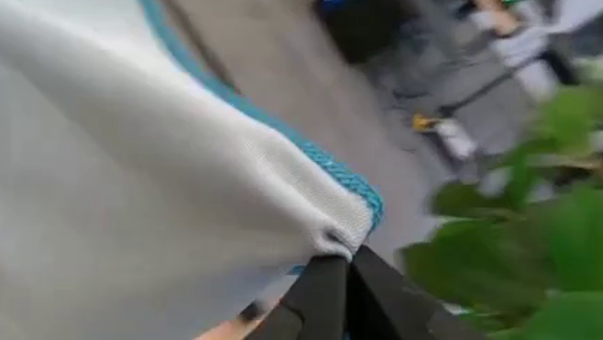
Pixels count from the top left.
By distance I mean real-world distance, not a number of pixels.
Distance (the spot at pixel (506, 140), the spot at pixel (385, 230))	7 feet.
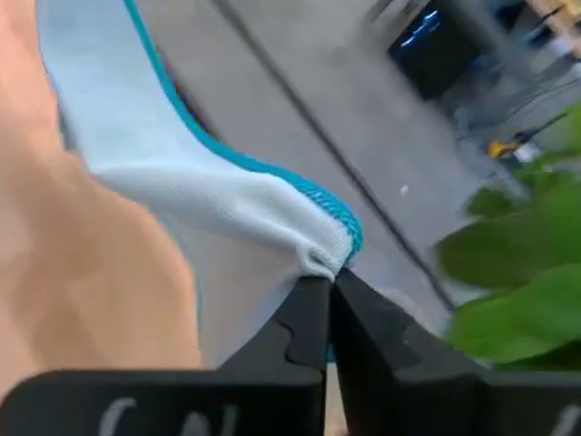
Distance (the spot at pixel (109, 292), the spot at pixel (424, 126))	9 feet.
